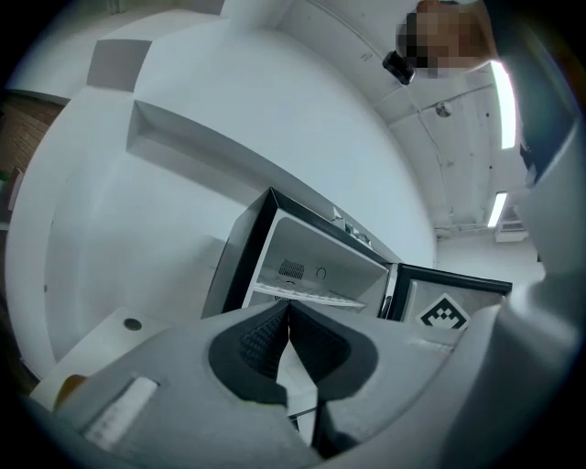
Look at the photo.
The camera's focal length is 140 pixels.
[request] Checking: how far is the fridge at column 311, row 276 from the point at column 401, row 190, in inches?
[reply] The distance of the fridge at column 311, row 276 from the point at column 401, row 190 is about 57 inches.
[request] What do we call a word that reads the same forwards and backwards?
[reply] It is called a palindrome.
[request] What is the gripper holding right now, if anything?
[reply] Nothing clearly visible
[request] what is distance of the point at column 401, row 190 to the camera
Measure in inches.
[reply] The range from the camera to the point at column 401, row 190 is 47 inches.
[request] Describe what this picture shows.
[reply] A wide-angle view past a gripper's dark fingertips shows a small open fridge against white walls, with a person at the upper right.
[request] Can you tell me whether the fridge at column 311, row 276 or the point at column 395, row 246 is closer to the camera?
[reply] Of the fridge at column 311, row 276 and the point at column 395, row 246, the one in front from the camera's view is the fridge at column 311, row 276.
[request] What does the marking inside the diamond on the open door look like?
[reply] Black and white pixel-like squares
